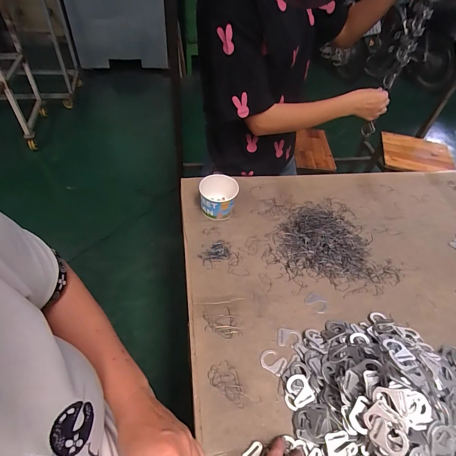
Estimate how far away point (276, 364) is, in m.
0.529
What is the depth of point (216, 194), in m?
0.699
